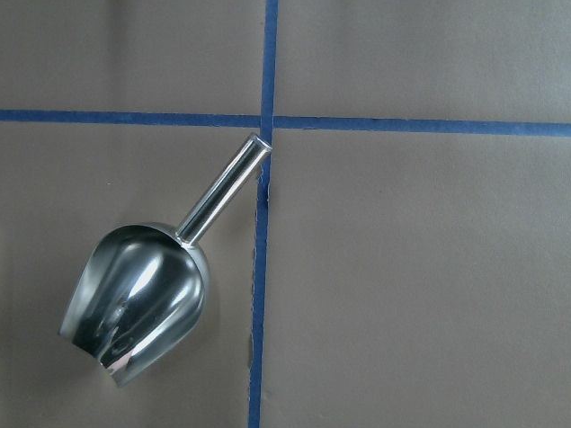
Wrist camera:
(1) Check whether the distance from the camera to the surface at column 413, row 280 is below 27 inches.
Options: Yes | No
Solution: Yes
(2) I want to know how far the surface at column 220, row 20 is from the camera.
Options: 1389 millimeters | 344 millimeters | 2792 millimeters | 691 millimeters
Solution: 344 millimeters
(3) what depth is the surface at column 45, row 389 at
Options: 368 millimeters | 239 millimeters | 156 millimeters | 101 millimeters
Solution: 368 millimeters
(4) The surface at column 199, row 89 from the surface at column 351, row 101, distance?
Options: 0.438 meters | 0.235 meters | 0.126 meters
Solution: 0.126 meters
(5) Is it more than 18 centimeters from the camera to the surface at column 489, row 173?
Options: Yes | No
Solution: Yes
